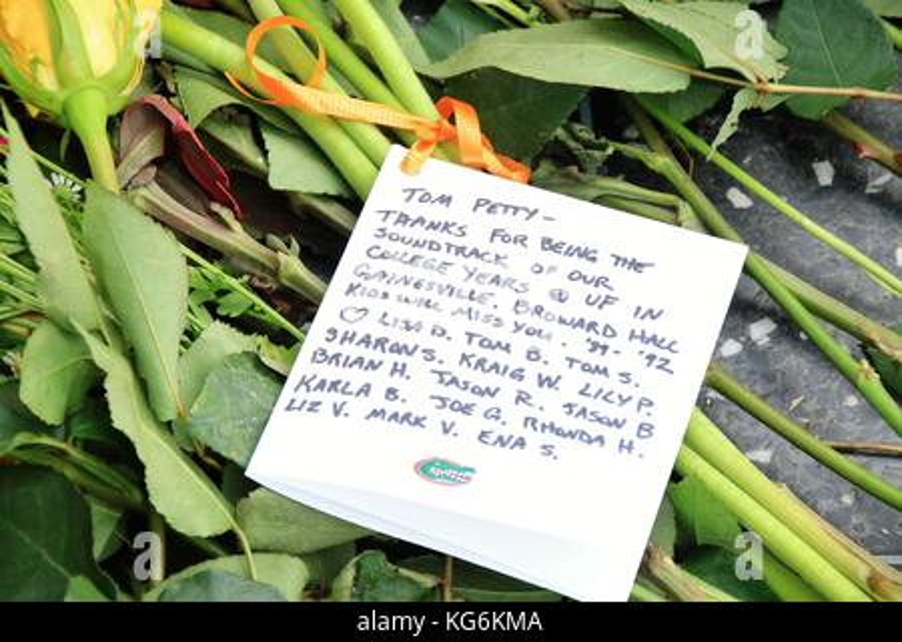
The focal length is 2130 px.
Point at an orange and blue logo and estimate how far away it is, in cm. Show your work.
Pixel: (443, 472)
Edges: (413, 466), (472, 476)
Size in pixels = √((472 − 413)² + (476 − 466)²) = 60 px
Real size ≈ 1.5 cm
Depth = focal length × real size / size in pixels = 2130 × 1.5 / 60 = 53.2 cm
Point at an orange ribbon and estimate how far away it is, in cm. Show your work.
Pixel: (383, 113)
Edges: (247, 57), (528, 173)
Size in pixels = √((528 − 247)² + (173 − 57)²) = 304 px
Real size ≈ 8.4 cm
Depth = focal length × real size / size in pixels = 2130 × 8.4 / 304 = 58.9 cm
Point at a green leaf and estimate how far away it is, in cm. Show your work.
Pixel: (578, 57)
Edges: (429, 65), (694, 65)
Size in pixels = 694 − 429 = 265 px
Real size ≈ 7.5 cm
Depth = focal length × real size / size in pixels = 2130 × 7.5 / 265 = 60.3 cm
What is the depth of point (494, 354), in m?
0.548
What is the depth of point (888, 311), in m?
0.627
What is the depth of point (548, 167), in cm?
61.6
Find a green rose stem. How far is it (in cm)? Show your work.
Pixel: (245, 75)
Edges: (163, 11), (373, 177)
Size in pixels = √((373 − 163)² + (177 − 11)²) = 268 px
Real size ≈ 7.5 cm
Depth = focal length × real size / size in pixels = 2130 × 7.5 / 268 = 59.6 cm
